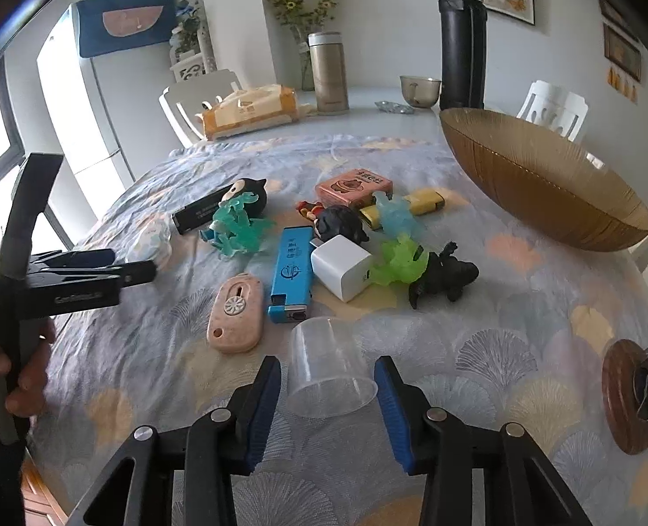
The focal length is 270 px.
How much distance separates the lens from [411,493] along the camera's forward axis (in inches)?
3.18

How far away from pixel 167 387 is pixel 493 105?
1.119 metres

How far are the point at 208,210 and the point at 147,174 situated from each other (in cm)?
30.3

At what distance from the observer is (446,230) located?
0.204 metres

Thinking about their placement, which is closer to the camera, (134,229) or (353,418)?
(353,418)

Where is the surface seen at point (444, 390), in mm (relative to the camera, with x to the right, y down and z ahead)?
(61, 63, 115)

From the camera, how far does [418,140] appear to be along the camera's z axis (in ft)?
1.185

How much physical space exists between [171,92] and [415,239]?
0.749 meters

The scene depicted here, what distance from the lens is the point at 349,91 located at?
76.6 cm

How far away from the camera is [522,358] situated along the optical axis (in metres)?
0.118

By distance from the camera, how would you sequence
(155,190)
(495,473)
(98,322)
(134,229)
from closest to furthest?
(495,473)
(98,322)
(134,229)
(155,190)

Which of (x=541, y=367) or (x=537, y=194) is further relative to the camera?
(x=537, y=194)

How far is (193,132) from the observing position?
2.065 ft

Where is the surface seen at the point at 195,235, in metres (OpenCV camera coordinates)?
(-0.123, -0.029, 0.237)

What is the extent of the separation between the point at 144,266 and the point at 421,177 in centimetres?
28.2

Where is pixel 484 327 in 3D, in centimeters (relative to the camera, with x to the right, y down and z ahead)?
(9.7, 3.6, 13.7)

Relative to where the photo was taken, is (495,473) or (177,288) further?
(177,288)

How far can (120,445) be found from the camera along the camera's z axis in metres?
0.099

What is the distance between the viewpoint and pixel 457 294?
0.148 m

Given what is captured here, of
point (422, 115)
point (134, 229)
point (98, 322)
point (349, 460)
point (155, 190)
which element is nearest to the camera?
point (349, 460)

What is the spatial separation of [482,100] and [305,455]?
69.9 cm

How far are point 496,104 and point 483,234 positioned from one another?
3.209ft

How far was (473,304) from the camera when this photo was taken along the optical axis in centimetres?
15.1
